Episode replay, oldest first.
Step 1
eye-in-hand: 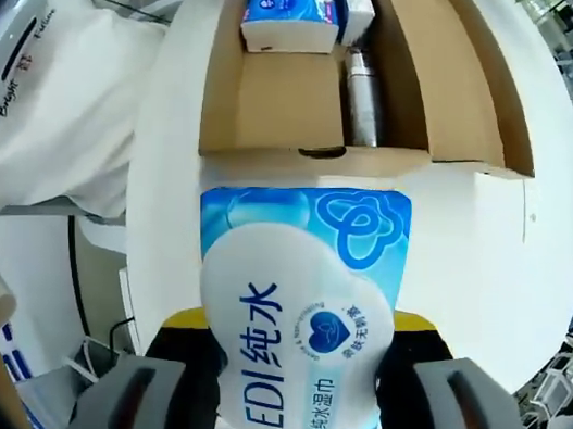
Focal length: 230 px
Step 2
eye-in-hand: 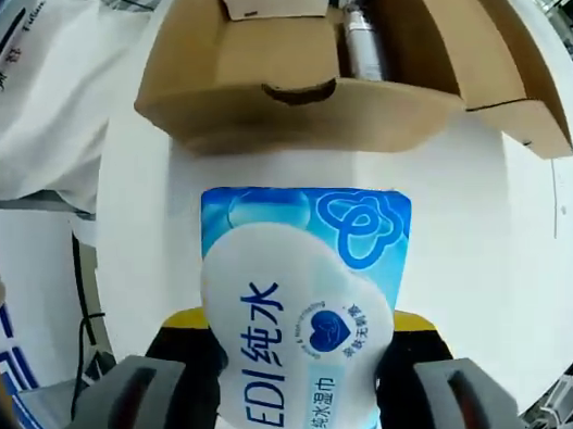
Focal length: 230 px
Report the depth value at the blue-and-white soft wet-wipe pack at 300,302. About 7.2 cm
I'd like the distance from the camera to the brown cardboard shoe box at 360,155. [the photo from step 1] About 14.0 cm
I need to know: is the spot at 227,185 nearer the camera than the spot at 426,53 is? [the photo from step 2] Nope
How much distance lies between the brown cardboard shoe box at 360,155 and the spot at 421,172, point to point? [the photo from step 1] About 13.0 cm
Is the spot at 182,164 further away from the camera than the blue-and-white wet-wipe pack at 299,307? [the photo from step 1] Yep
